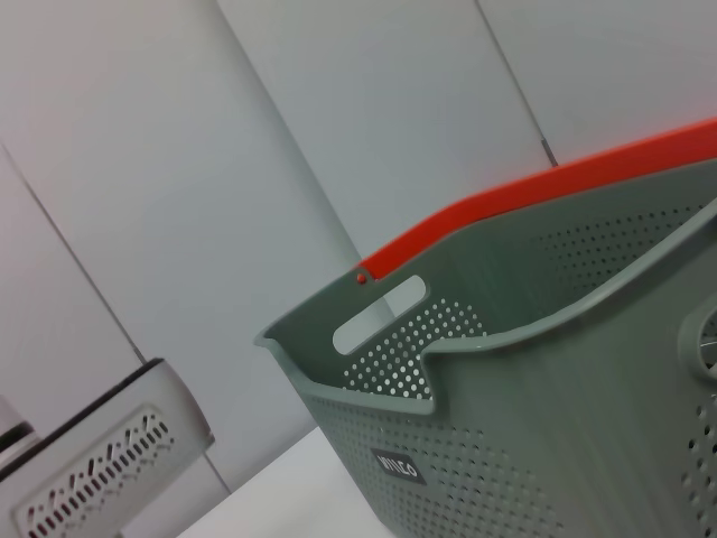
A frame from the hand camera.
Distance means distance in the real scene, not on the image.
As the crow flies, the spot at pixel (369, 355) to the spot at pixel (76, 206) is 40 cm.
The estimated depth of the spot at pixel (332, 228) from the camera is 90 cm.
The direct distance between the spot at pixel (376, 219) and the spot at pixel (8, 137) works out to 42 cm.
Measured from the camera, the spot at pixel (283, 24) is 75 cm away.
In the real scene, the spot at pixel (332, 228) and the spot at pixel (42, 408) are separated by 40 cm, point to point.
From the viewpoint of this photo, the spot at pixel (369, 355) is 62 cm away.
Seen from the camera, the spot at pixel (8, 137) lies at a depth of 75 cm.
